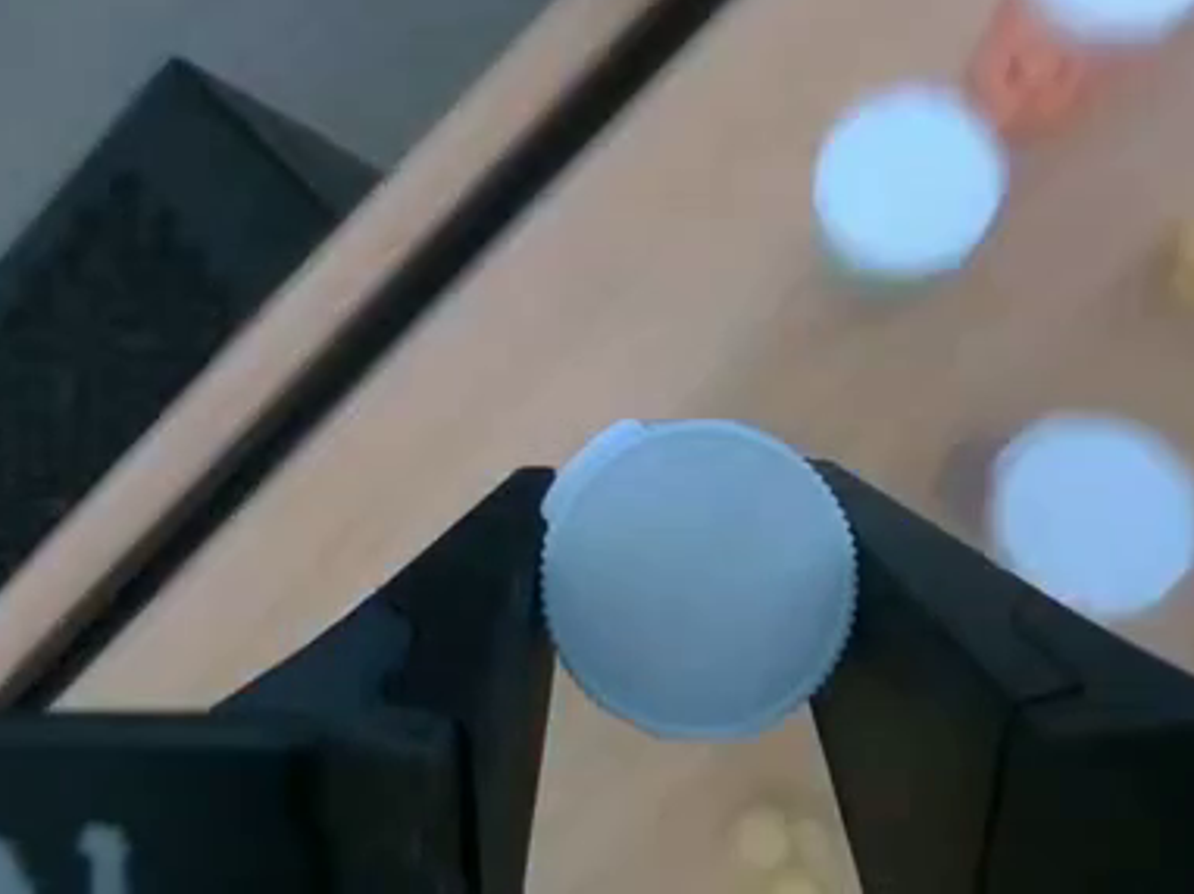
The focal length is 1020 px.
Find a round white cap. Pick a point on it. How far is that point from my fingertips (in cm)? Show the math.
Where the fingertips would meet: at (667, 508), depth ≈ 10.9 cm
Round white cap: at (701, 567), depth ≈ 8.3 cm
Ahead = object depth - fingertip depth = 8.3 - 10.9 = -2.6 cm
Right of the fingertips ≈ 0.0 cm
Down from the fingertips ≈ 0.0 cm
Total distance = sqrt(ahead^2 + right^2 + down^2) = sqrt((-2.6)^2 + 0.0^2 + 0.0^2) = 2.6 cm
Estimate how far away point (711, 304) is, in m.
0.210
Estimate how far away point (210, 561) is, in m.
0.229
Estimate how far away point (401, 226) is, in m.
0.256
